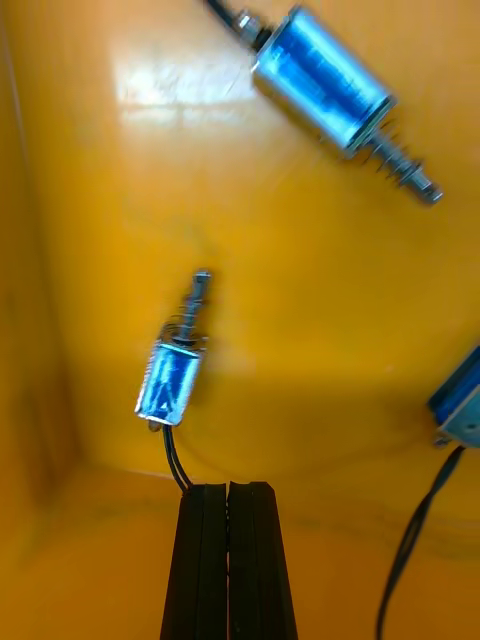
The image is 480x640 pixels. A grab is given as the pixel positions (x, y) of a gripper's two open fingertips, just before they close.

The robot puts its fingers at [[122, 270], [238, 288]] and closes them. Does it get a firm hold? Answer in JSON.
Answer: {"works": false, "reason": "misses"}

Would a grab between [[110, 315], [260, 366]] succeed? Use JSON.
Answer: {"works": true}

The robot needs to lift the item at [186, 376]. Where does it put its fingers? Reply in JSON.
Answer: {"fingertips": [[124, 353], [230, 386]]}

